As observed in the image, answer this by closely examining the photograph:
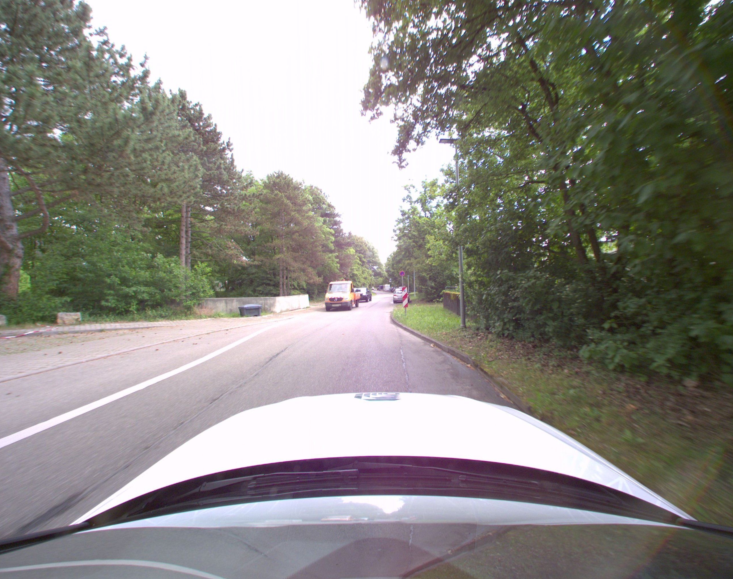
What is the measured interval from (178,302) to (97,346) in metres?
7.81

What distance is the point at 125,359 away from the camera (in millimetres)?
6780

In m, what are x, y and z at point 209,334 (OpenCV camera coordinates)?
(-5.94, 1.67, 10.72)

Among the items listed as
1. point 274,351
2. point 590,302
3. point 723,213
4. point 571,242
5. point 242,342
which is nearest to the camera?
point 723,213

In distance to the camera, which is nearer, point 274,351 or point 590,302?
point 590,302

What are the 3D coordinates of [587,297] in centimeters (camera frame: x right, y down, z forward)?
(382, 14, 469)

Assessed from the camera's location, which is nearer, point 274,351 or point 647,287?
point 647,287

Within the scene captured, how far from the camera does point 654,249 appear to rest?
2475 mm

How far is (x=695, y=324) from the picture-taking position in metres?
2.93

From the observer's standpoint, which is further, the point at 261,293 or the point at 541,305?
the point at 261,293

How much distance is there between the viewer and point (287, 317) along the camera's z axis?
1640 cm

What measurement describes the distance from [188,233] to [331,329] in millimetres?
19462

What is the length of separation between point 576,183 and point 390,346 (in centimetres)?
577

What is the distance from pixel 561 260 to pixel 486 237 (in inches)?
67.7

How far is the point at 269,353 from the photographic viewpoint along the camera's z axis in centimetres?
695

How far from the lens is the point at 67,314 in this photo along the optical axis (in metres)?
11.8

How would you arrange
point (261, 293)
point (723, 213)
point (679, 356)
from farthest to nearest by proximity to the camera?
point (261, 293) > point (679, 356) > point (723, 213)

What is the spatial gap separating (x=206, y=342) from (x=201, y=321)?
6.18 metres

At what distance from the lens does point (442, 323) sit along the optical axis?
10.2 m

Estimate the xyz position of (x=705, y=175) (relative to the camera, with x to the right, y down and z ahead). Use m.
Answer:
(2.53, -0.84, 2.00)

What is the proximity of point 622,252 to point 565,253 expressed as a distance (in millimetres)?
4070

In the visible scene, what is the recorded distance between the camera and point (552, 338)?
5.34 metres

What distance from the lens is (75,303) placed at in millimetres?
13211
